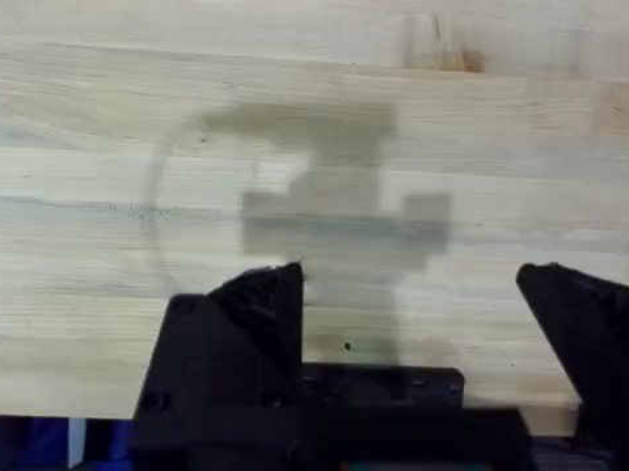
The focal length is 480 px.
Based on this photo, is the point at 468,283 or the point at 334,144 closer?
the point at 334,144

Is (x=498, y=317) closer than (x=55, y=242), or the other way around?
(x=55, y=242)

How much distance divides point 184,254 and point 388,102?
9.40 inches

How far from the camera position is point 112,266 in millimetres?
455

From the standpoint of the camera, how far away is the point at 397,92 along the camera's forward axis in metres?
0.438

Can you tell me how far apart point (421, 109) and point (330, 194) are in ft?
0.371

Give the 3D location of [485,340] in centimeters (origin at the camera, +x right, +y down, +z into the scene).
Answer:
(17.2, 10.6, 48.4)

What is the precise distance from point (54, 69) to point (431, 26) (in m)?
0.339

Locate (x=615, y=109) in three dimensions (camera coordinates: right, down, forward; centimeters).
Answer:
(27.8, -11.7, 44.9)

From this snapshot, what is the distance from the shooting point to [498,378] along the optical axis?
0.492 meters

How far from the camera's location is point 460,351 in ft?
1.591

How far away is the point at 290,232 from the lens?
0.456m

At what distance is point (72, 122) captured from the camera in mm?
430

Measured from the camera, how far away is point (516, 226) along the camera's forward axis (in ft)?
1.524

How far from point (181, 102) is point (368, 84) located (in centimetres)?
17.1

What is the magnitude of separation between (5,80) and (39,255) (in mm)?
162

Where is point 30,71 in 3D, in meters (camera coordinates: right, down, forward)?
(-0.253, -0.147, 0.421)

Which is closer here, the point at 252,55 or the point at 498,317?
the point at 252,55

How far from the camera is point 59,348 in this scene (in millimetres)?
467

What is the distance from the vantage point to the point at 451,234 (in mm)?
463

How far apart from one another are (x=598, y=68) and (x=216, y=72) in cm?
34.6
